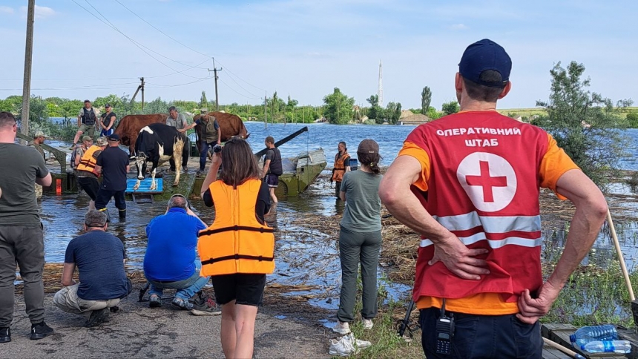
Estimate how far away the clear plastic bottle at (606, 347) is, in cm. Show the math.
Opposite edges: (582, 346), (631, 347)
Real size ≈ 36.9 cm
Apparent size = √((631 − 582)² + (347 − 346)²) = 49 px
Focal length ≈ 610 px
Distance = focal length × real size ÷ apparent size = 610 × 36.9 ÷ 49 = 459.4 cm
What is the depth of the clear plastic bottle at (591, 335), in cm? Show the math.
Opposite edges: (569, 338), (617, 330)
Real size ≈ 37.7 cm
Apparent size = √((617 − 569)² + (338 − 330)²) = 49 px
Distance = focal length × real size ÷ apparent size = 610 × 37.7 ÷ 49 = 469.3 cm
